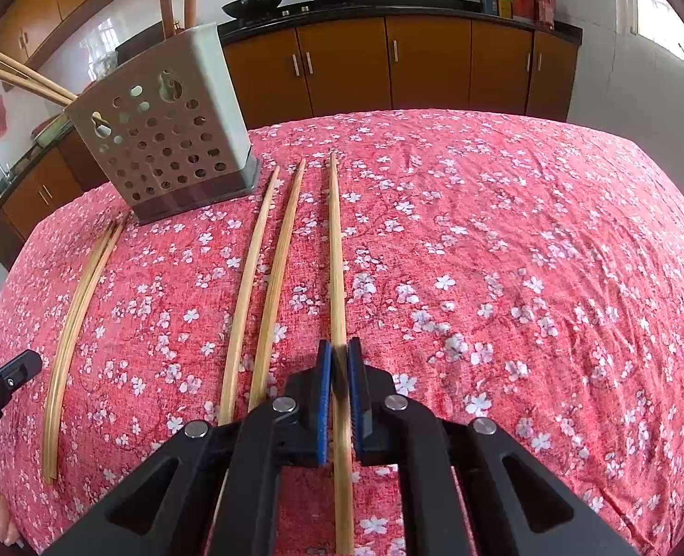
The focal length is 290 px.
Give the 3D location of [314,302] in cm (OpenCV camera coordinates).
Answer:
(-1.5, 1.3, 15.4)

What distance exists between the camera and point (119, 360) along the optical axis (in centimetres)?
14.3

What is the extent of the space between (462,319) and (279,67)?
1340 mm

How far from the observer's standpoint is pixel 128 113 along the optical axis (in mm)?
141

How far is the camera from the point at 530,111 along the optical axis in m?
1.19

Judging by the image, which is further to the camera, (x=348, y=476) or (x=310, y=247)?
(x=310, y=247)

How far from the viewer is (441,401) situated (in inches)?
4.49

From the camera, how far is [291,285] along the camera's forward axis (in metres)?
0.16

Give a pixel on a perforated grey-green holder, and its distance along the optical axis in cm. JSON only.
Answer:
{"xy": [164, 132], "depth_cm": 16.6}

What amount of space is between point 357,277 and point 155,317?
13.6 centimetres

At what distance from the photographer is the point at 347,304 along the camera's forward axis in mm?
151

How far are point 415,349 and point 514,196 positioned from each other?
15.4 cm

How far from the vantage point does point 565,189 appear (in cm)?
19.3

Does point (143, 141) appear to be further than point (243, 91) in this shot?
No

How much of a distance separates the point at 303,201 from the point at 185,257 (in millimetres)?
100

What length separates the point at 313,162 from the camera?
0.24 metres

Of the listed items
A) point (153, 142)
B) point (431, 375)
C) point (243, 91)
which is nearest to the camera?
point (431, 375)

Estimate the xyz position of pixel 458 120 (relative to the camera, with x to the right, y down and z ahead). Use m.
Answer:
(0.138, -0.185, 0.280)
